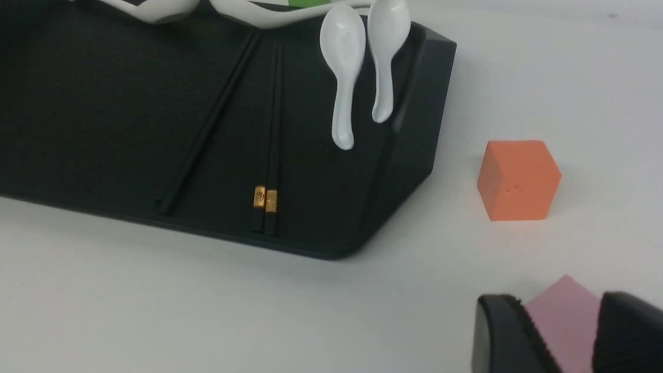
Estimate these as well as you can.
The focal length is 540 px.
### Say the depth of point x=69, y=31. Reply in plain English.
Looking through the camera, point x=69, y=31 is about 54.6 centimetres away.

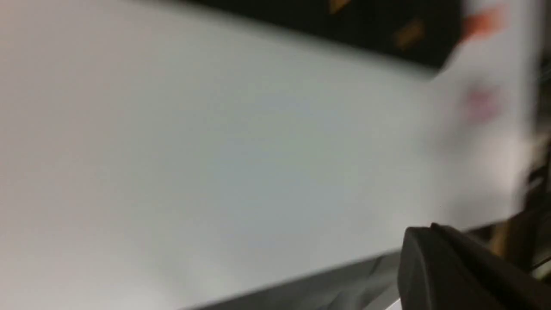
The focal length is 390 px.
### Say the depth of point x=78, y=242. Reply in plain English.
Looking through the camera, point x=78, y=242 is about 22.5 centimetres away.

